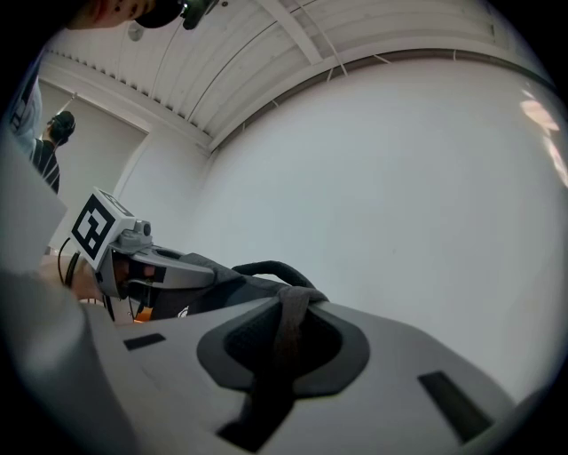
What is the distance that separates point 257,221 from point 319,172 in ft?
1.236

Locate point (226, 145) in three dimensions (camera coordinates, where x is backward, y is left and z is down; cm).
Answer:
(-180.7, 91.5, -129.7)

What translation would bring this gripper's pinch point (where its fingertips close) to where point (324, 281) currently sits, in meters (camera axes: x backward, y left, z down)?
(-0.279, -0.126, 0.109)

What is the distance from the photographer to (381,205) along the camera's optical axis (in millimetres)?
351

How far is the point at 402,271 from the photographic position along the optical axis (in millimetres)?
266

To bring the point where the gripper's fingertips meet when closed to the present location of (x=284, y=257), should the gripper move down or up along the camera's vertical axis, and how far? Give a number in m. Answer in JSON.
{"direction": "down", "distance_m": 0.058}

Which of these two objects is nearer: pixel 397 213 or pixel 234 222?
pixel 397 213

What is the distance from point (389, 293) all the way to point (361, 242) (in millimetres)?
158

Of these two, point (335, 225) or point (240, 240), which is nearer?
point (335, 225)

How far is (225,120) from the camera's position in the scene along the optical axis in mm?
1573

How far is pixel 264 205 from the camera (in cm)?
69.0

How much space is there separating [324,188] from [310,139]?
371 millimetres

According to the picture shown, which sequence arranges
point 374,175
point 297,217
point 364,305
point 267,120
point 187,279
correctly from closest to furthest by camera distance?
point 187,279
point 364,305
point 374,175
point 297,217
point 267,120

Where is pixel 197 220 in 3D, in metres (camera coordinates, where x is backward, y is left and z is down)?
(-1.379, 1.007, -0.085)

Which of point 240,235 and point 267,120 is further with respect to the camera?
point 267,120

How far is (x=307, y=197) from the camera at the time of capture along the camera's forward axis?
1.756 feet

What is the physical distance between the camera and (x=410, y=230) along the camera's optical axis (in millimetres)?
281

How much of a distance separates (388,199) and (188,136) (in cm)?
266.3

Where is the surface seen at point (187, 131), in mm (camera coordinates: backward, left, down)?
(-1591, 1563, -1543)

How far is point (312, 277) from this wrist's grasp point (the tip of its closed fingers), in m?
0.336

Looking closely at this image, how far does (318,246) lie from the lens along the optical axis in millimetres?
438

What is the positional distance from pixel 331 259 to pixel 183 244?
1876 millimetres

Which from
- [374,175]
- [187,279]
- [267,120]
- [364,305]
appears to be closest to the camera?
[187,279]

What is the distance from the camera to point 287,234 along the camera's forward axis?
0.535 m

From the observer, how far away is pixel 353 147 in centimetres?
47.4

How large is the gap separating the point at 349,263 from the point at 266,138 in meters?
1.128

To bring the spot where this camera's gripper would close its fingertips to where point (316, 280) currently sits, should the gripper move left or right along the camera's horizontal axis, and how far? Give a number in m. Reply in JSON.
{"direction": "right", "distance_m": 0.105}
